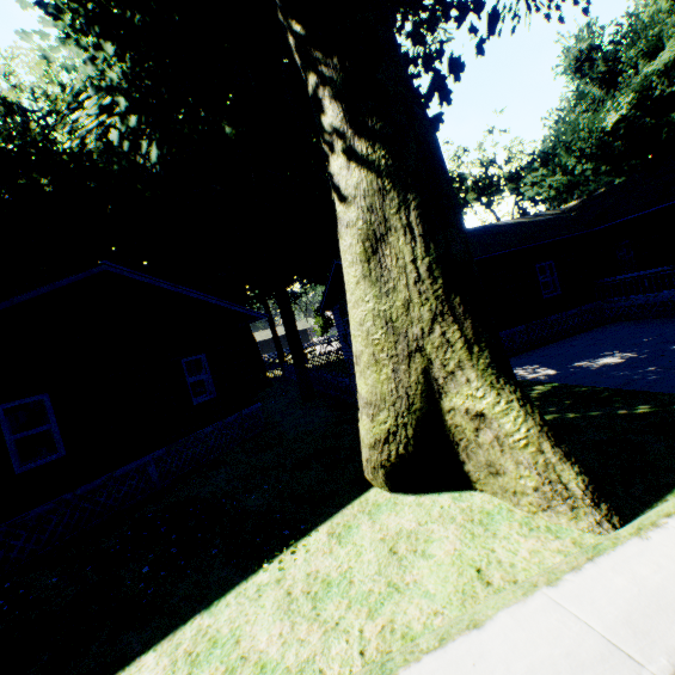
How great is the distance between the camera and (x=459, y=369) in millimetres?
6199

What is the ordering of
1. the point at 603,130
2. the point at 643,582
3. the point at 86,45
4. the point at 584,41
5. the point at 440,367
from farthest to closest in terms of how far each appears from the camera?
the point at 584,41, the point at 603,130, the point at 86,45, the point at 440,367, the point at 643,582

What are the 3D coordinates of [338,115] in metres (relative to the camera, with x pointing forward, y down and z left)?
(7.20, -4.20, -0.03)

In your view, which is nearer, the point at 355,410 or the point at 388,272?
the point at 388,272

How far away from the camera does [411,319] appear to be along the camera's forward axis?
22.1 feet

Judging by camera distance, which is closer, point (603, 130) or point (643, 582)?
point (643, 582)

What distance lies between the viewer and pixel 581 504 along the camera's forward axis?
4850 millimetres

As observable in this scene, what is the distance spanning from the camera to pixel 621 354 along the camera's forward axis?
39.9ft

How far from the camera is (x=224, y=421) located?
1375 cm

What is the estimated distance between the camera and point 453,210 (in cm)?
688

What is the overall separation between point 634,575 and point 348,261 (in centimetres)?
604

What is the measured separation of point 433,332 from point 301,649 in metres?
4.64

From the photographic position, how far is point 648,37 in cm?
3519

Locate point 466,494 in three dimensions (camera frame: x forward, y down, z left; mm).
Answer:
(6389, 2610, -2162)

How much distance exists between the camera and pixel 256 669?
4.07m

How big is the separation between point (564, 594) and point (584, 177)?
54.9m

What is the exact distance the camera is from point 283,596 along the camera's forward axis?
5.10 meters

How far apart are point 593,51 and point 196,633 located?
198ft

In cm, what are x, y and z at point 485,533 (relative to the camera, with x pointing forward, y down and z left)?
(525, 268, -204)

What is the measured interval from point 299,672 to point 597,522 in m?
3.83

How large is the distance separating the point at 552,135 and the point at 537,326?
42.3 metres

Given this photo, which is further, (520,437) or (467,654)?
(520,437)

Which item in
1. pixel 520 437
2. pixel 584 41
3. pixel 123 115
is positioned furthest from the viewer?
pixel 584 41
